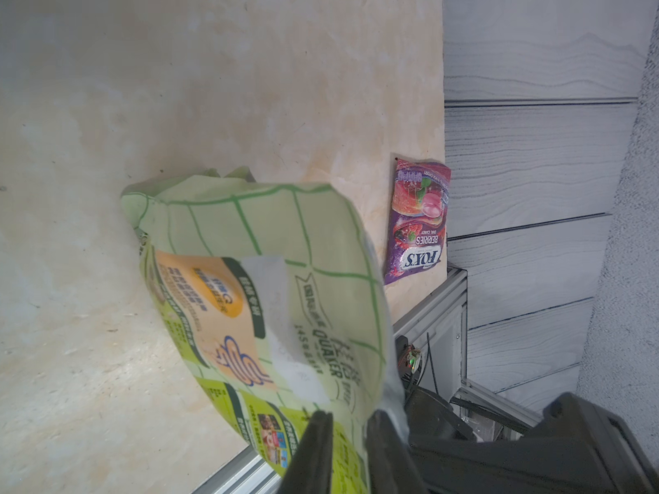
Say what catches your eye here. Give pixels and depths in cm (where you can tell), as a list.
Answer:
- oat bag [274,274]
- beige tabletop [87,128]: 18.2 cm

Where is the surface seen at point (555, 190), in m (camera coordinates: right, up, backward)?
(0.338, 0.079, -0.404)

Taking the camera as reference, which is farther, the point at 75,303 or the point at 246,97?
the point at 246,97

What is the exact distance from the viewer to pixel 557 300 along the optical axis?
0.453m

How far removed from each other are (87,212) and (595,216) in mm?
572

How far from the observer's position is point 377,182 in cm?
34.9

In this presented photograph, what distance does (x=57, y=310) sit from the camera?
7.34 inches

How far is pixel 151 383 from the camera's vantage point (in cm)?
22.8

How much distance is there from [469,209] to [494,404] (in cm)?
41.3

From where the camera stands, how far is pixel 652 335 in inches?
14.36

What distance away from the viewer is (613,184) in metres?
0.355

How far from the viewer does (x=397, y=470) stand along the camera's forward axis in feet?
0.199

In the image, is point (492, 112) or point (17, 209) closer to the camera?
point (17, 209)

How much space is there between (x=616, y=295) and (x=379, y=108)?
0.428 metres

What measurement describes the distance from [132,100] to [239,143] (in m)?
0.072

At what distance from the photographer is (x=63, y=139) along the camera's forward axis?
0.579 ft

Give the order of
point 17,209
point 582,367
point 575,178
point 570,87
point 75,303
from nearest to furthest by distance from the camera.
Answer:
point 17,209
point 75,303
point 570,87
point 575,178
point 582,367

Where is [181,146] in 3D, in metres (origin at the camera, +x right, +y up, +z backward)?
(-0.110, 0.069, -0.214)
